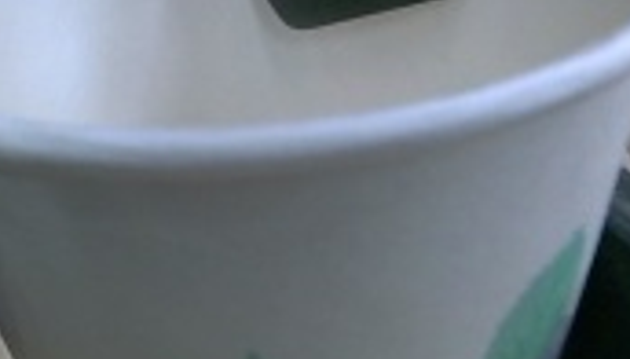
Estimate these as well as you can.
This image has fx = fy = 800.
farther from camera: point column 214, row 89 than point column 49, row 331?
Yes

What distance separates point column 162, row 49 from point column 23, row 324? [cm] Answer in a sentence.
The actual distance between point column 162, row 49 and point column 23, row 324 is close to 4.2 centimetres.

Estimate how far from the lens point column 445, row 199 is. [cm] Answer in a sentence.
Point column 445, row 199 lies at roughly 5.0 centimetres from the camera.

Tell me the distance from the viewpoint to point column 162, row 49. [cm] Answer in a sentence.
The camera is separated from point column 162, row 49 by 9.3 centimetres.

